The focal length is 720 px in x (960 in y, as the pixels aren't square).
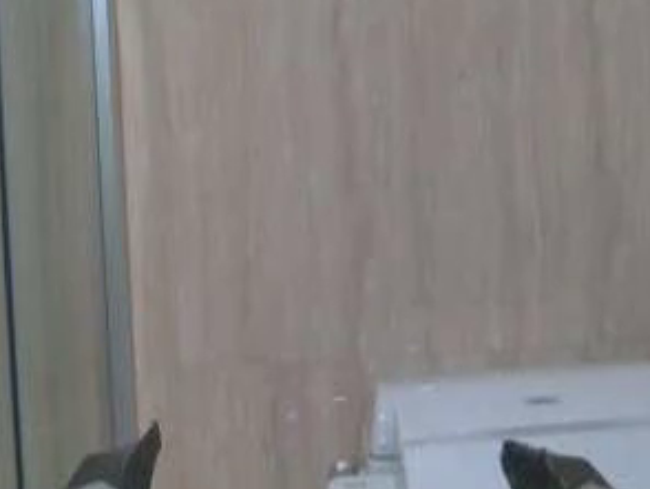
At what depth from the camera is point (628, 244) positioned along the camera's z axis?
1183 mm

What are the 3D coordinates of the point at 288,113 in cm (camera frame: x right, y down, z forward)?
(-6.2, -16.0, 116.1)

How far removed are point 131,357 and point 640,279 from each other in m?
0.843

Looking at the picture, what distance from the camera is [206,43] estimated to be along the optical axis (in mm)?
1151

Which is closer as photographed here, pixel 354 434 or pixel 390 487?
pixel 390 487

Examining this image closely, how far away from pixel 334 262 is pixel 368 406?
0.187 meters

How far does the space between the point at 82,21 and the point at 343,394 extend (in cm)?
61.6

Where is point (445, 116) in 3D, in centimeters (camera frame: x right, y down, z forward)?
(19.3, -15.7, 116.3)

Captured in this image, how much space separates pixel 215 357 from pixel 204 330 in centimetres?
3.8

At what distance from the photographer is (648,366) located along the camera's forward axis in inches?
42.65

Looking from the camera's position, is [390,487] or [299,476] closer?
[390,487]

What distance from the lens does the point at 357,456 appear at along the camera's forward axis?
1188mm

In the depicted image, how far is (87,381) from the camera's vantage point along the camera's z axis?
1136 mm

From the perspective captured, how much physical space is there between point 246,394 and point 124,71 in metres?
0.445

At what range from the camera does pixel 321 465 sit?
1.182 meters

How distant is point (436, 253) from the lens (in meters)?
1.180

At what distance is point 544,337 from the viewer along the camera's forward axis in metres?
1.193

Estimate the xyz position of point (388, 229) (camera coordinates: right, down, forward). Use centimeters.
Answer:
(10.1, -2.0, 117.6)

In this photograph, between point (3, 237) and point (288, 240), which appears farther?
point (288, 240)

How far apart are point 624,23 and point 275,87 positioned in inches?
22.33

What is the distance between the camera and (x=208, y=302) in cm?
117.9

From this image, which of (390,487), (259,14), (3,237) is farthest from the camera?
(259,14)

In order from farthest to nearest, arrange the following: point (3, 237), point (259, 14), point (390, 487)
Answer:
point (259, 14), point (390, 487), point (3, 237)
